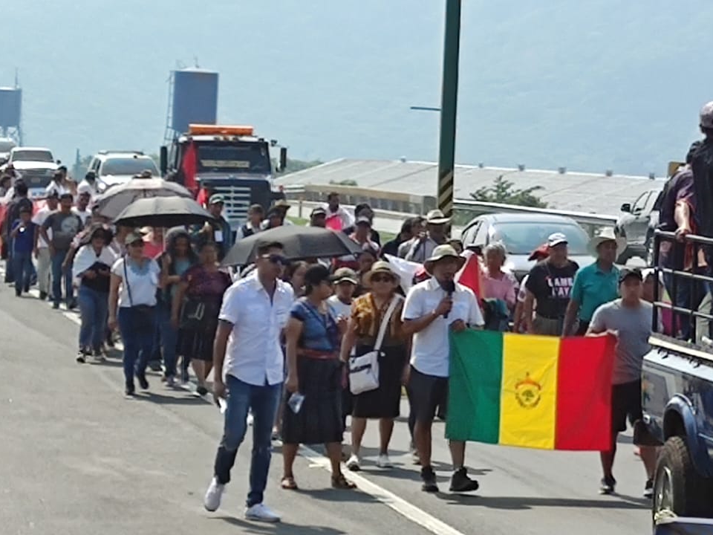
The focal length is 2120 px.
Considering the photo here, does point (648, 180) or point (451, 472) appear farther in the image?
point (648, 180)

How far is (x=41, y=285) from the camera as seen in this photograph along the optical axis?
3170cm

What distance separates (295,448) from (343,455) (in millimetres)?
1501

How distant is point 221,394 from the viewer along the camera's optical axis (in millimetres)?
14373

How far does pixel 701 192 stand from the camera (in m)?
13.9

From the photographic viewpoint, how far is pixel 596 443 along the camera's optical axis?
1577 cm

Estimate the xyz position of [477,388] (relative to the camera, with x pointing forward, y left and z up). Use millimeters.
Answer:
(15994, -916, -917)

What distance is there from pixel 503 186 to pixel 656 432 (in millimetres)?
46589

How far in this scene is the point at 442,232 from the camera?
22841 mm

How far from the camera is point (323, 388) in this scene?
15367 millimetres

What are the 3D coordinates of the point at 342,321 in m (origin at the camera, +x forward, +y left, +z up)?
(17.03, 0.12, -0.43)

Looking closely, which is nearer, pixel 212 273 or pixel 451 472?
pixel 451 472

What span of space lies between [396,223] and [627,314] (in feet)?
108

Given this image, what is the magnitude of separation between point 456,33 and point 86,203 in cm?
832

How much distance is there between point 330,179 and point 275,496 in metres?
64.1

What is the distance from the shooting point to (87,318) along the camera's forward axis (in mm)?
23420

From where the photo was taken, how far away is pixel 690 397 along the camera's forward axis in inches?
505

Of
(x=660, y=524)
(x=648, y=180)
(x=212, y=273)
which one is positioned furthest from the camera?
(x=648, y=180)

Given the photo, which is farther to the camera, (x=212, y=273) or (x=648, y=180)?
(x=648, y=180)

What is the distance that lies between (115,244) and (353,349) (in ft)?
27.5

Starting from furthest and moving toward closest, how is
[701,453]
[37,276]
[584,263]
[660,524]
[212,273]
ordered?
1. [37,276]
2. [584,263]
3. [212,273]
4. [701,453]
5. [660,524]

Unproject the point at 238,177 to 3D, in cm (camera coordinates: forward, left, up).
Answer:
(4510, 251, 191)

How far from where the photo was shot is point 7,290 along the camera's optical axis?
3303cm
